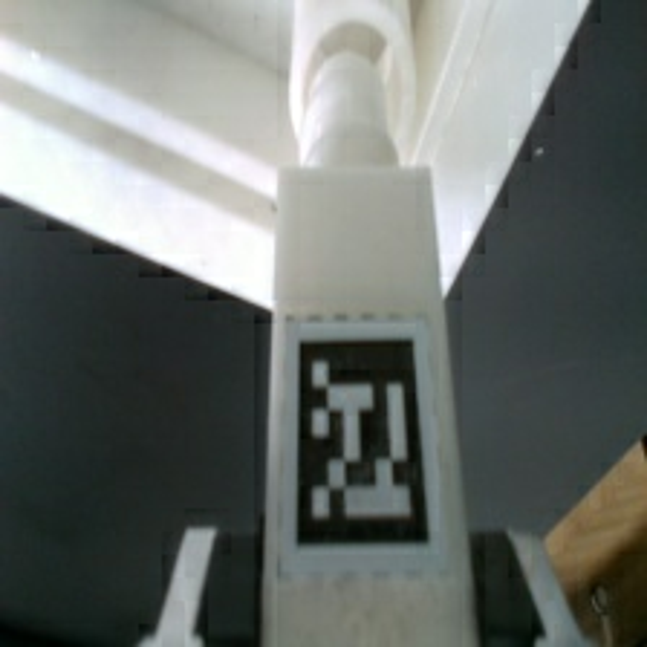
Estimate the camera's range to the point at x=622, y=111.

15.6 cm.

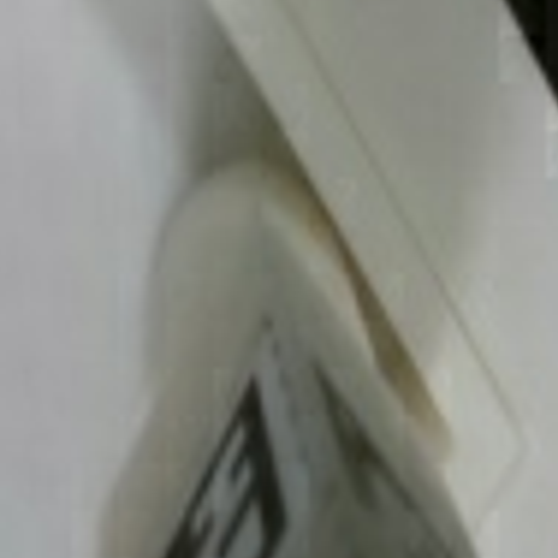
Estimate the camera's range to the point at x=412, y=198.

12.3 cm.

